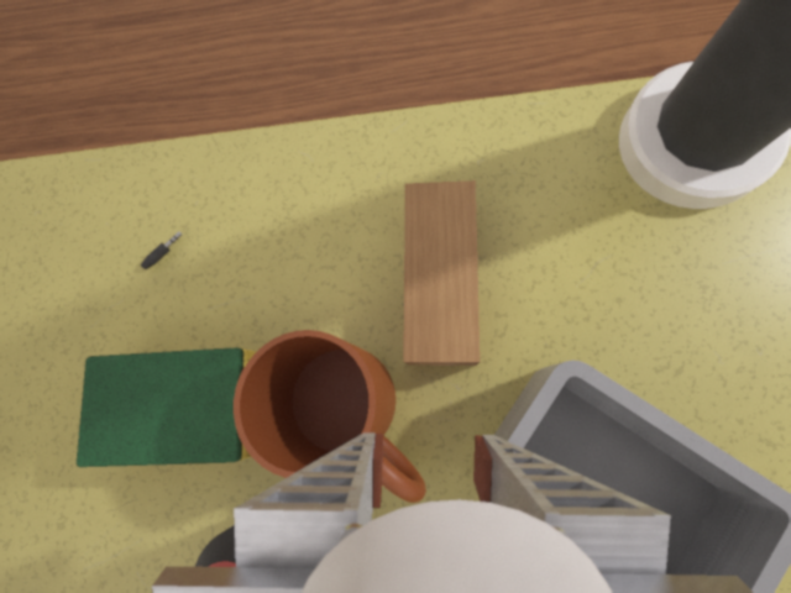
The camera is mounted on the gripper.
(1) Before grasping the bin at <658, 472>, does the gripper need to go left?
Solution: no
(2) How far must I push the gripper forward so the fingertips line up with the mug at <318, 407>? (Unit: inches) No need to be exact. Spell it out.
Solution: five inches
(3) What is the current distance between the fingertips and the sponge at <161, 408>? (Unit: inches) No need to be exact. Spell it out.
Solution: seven inches
